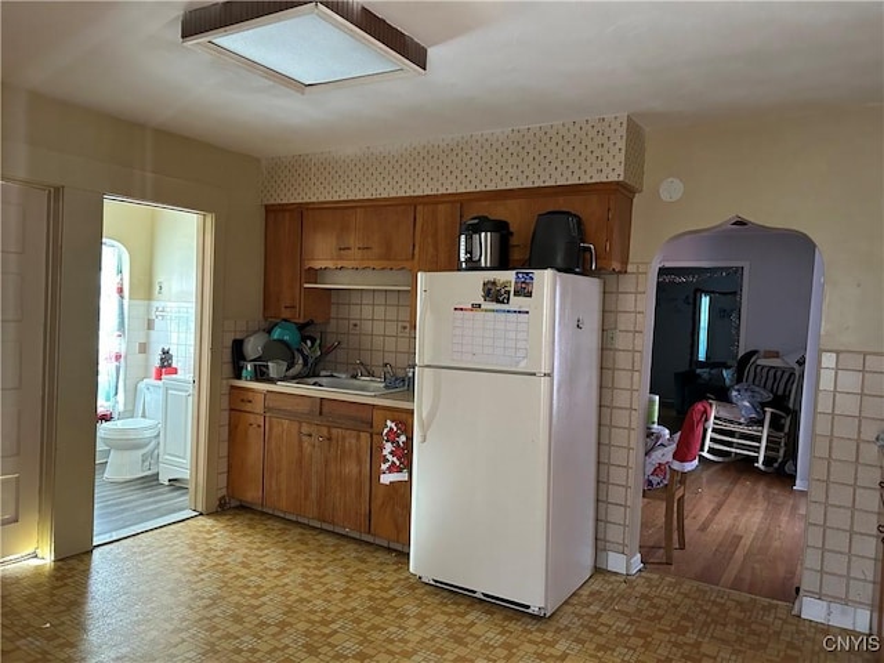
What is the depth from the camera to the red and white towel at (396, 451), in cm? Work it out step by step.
Edges: (397, 421), (393, 483)
Real span across the line of sight: about 33.4 cm
Apparent span = sqrt((397 - 393)^2 + (483 - 421)^2) = 62 px
Focal length: about 650 px
Distance = focal length * real span / apparent span = 650 * 33.4 / 62 = 350.2 cm
